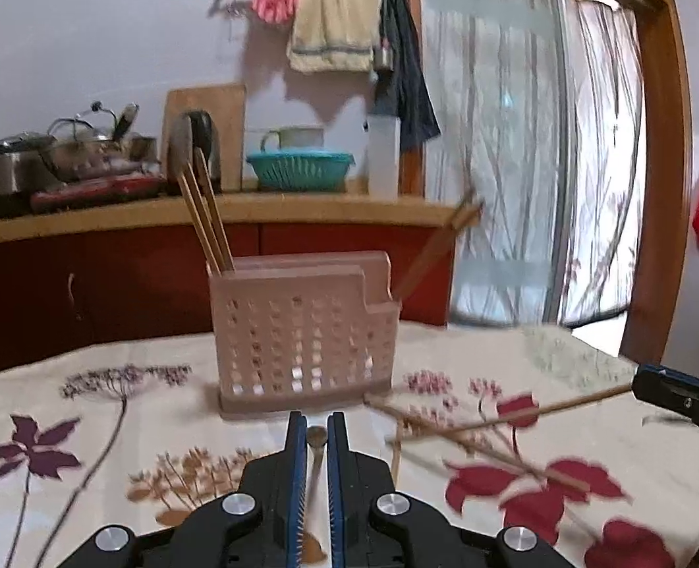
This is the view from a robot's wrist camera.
How far away from the viewer does the teal basket @ <302, 167> sit?
a) 970 mm
b) 444 mm
=> a
Depth of point <255, 565> from the viewer?
a) 36 mm
b) 58 mm
c) 95 mm
d) 153 mm
=> b
Range to the curtained sliding door @ <529, 164>?
a) 364 mm
b) 742 mm
c) 1512 mm
d) 3081 mm
=> c
Where along the depth axis is the red-fronted counter @ <107, 210>, counting from the camera?
a) 1172 mm
b) 645 mm
=> b
